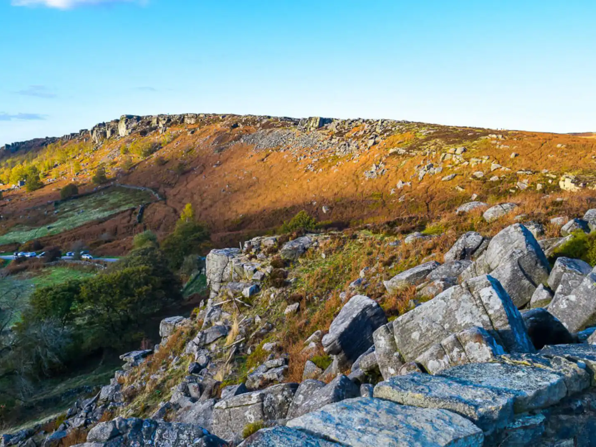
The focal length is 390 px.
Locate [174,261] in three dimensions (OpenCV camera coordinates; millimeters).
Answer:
(-15794, 4832, 49464)

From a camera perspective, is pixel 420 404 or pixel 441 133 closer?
pixel 420 404

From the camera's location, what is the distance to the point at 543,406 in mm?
5354

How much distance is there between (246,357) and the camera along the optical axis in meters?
14.6

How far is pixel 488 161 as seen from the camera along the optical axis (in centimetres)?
4951

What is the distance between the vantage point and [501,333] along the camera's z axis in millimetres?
7339

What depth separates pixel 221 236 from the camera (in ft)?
188

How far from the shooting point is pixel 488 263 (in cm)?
1299

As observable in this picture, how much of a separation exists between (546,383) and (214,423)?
21.5 feet

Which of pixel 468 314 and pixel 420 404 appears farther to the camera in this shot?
pixel 468 314

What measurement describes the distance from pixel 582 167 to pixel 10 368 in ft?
177

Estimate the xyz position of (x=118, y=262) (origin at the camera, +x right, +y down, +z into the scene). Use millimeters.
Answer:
(-21024, 4577, 45195)

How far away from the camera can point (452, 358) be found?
22.5ft

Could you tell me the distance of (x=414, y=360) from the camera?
7.63 meters

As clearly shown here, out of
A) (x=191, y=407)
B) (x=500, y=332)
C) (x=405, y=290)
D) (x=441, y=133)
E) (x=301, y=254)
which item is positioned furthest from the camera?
(x=441, y=133)

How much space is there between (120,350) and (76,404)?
14.2 meters

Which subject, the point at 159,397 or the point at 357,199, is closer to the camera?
the point at 159,397

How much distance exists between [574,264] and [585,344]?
201 inches

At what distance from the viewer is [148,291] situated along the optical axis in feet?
117

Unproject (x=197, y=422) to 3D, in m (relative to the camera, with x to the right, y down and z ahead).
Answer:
(-2.45, 4.82, 9.42)

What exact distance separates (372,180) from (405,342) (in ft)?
176

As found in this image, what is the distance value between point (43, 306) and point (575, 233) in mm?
36185

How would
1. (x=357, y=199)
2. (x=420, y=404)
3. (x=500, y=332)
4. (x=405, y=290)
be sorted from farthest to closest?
(x=357, y=199)
(x=405, y=290)
(x=500, y=332)
(x=420, y=404)
